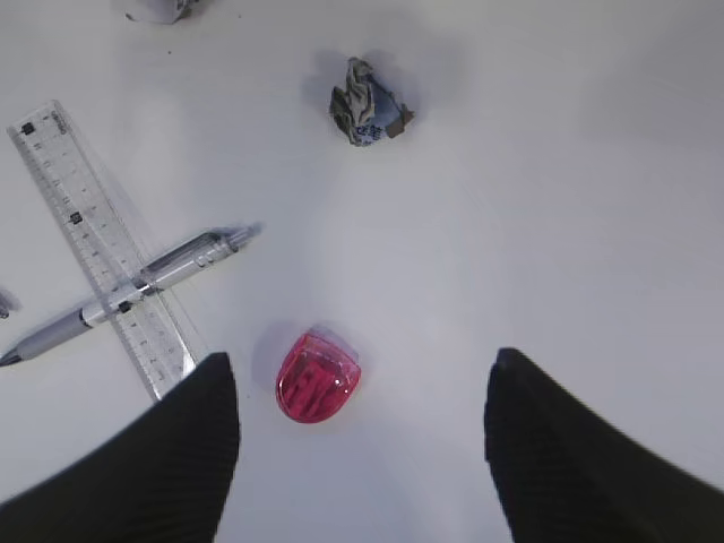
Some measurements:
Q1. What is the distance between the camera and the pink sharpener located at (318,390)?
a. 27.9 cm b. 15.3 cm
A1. a

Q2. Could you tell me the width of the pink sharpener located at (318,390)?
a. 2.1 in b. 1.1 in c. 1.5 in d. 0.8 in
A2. c

